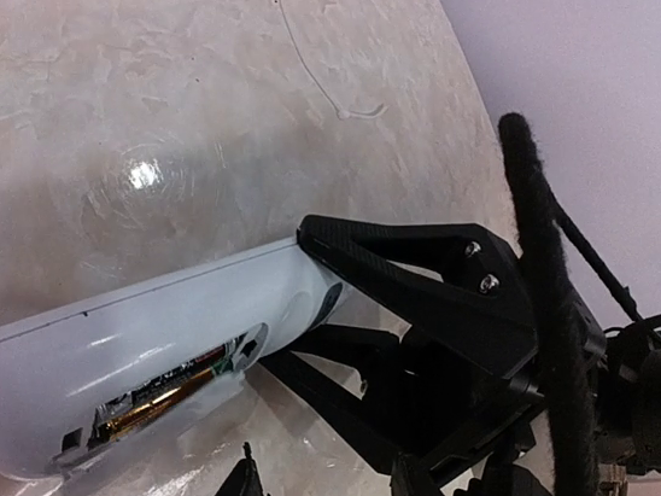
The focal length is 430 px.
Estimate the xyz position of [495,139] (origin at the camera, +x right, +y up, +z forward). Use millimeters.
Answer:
(224, 149, 541)

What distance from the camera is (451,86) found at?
44.7cm

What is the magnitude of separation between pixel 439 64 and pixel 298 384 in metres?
0.401

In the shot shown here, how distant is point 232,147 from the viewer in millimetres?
189

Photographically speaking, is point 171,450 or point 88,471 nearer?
point 88,471

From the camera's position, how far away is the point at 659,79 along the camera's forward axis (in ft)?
1.457

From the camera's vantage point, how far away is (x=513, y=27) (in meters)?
0.532

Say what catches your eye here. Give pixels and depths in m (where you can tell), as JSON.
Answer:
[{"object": "white remote control", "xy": [117, 343], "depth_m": 0.071}, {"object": "thin white cable tie", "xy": [321, 82]}, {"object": "darker battery", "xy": [176, 377], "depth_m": 0.088}, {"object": "brassy-gold battery", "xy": [164, 400], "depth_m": 0.086}]

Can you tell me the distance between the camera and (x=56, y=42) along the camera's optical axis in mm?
127

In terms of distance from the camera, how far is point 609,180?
1.784 feet

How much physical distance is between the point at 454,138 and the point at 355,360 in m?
0.303

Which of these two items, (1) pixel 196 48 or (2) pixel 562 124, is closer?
(1) pixel 196 48

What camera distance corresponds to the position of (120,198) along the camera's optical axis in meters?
0.143

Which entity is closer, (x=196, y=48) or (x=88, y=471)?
(x=88, y=471)

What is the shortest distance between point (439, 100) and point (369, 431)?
0.350 metres

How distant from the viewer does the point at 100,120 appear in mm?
140

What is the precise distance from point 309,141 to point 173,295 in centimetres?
16.2

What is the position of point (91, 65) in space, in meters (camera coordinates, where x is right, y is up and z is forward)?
(-0.093, 0.072, 0.139)
